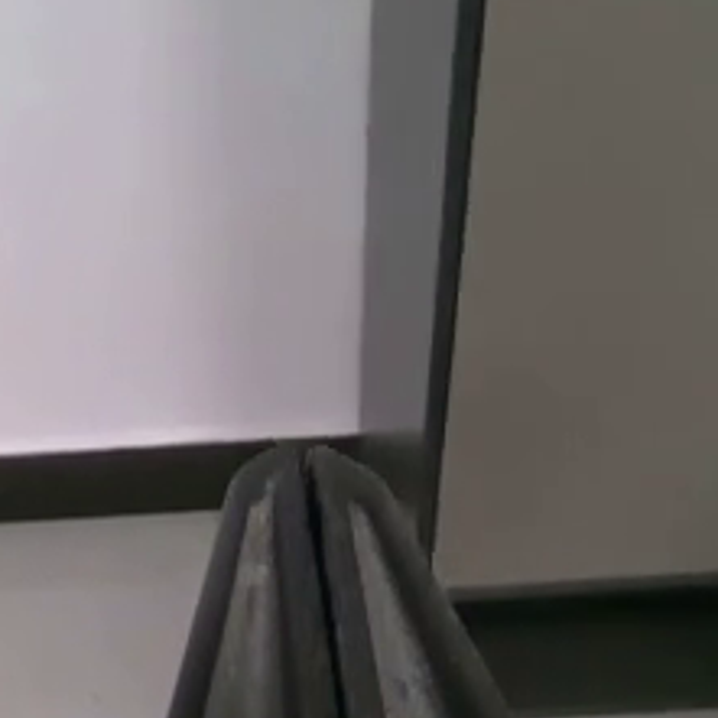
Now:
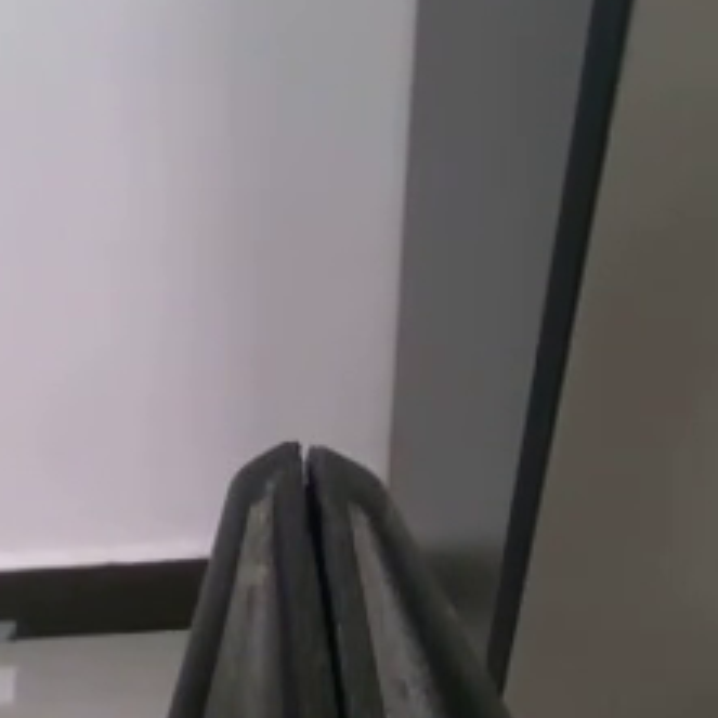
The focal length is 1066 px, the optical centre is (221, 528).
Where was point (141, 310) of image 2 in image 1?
[148, 214]
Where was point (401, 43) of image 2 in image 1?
out of view
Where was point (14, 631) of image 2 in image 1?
[38, 511]
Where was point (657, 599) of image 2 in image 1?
[557, 407]
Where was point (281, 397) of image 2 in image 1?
[266, 294]
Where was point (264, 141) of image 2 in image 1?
[248, 66]
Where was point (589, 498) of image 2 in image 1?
[494, 314]
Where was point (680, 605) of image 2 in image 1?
[575, 413]
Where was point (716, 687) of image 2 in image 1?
[612, 492]
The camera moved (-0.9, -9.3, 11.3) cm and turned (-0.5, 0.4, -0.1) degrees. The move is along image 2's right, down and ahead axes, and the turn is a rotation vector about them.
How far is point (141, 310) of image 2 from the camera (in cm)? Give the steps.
Match in image 1: (148, 214)
Lens distortion: small
Without the rotation = (148, 214) rotated by (0.5, -0.4, 0.1) degrees = (141, 204)
Disparity in y = 204 - 310 = -106 px
Pixels from centre = 204 - 528 = -324 px
Depth = (focal length · move down - pixels from centre · move ahead) / disparity = (1066 · (-9.3) - (-324) · 11.3) / (-106) = (-9913.8 - (-3661.2)) / (-106) = -6252.6 / (-106) = 59.0 cm
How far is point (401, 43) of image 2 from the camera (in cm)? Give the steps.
Match in image 1: out of view, so can't triangulate
Depth by eye ≈ 50.1 cm
